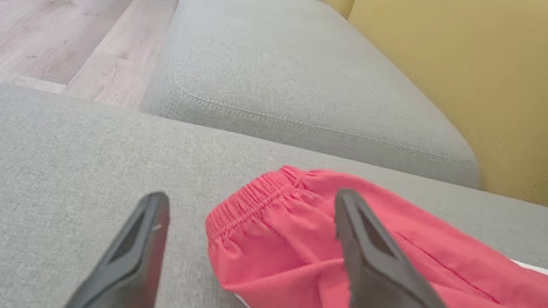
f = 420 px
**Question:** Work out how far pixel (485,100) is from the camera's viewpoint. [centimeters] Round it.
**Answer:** Depth: 81 centimeters.

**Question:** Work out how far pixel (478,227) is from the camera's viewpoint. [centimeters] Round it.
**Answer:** Depth: 41 centimeters.

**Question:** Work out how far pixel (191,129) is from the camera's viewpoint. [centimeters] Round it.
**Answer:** Depth: 44 centimeters.

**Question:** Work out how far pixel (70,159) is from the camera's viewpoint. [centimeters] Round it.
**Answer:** Depth: 32 centimeters.

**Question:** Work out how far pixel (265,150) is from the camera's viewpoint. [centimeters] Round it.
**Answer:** Depth: 43 centimeters.

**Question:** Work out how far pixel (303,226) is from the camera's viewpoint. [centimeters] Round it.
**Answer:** Depth: 23 centimeters.

